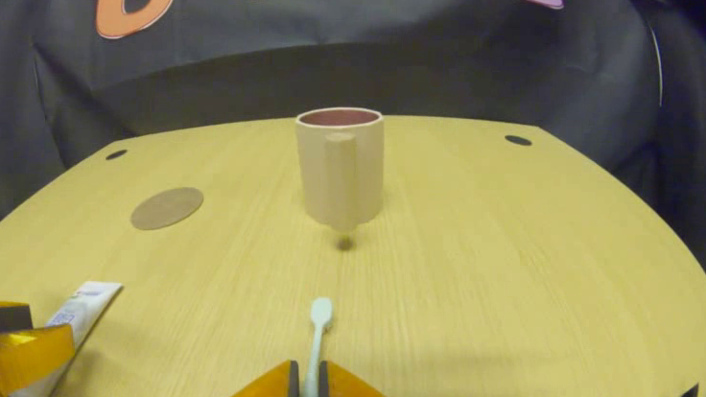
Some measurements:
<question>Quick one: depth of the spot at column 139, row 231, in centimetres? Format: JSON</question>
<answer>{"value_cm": 27.6}</answer>
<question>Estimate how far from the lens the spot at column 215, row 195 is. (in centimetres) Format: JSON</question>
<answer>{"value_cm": 34.0}</answer>
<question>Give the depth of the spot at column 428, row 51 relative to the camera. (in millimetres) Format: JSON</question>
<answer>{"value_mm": 544}</answer>
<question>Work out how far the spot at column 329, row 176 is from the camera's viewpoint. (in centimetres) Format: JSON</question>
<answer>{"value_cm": 22.5}</answer>
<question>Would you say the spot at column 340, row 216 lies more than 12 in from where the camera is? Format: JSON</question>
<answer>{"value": false}</answer>
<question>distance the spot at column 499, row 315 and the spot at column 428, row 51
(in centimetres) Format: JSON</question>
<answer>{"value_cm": 56.3}</answer>
